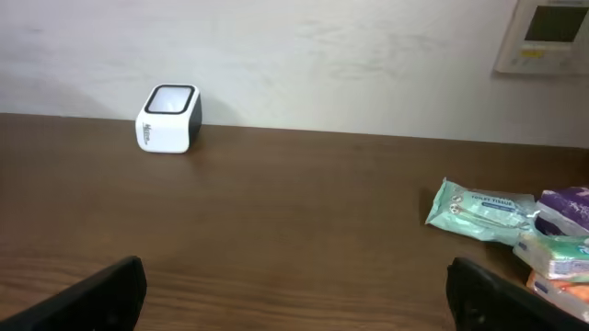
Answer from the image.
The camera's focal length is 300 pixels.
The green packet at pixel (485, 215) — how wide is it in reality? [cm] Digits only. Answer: 5.8
